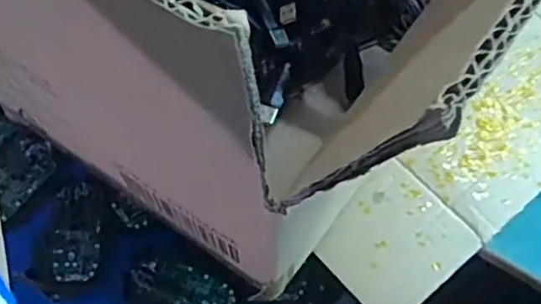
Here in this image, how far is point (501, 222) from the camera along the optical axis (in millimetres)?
439

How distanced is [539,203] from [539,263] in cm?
4.2

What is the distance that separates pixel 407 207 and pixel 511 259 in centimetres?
7.6

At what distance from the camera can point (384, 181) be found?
0.451 meters

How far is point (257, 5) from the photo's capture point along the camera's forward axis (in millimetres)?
447

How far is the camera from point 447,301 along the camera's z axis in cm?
80.4

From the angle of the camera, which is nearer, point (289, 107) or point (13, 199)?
point (289, 107)

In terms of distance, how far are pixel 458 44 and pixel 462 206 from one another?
4.97 inches

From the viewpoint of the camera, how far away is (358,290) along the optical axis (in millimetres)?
421

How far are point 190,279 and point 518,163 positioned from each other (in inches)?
11.88

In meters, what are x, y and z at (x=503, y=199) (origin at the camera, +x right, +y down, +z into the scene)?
(0.159, 0.033, 0.443)

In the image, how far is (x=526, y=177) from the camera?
452 mm

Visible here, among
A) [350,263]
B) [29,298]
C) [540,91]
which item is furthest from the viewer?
[29,298]

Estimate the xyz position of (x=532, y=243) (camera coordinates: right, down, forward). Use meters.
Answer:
(0.177, 0.062, 0.437)

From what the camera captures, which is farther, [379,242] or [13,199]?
[13,199]

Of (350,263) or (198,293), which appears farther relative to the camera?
(198,293)

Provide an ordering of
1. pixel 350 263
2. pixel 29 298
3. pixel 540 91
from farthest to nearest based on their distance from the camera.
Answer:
pixel 29 298, pixel 540 91, pixel 350 263

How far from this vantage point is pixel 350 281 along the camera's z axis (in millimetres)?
424

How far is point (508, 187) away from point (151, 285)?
316mm

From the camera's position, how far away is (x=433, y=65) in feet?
1.613

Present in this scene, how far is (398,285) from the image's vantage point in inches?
16.64

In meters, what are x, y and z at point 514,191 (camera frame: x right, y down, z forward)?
(0.168, 0.028, 0.446)

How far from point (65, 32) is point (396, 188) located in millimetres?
263
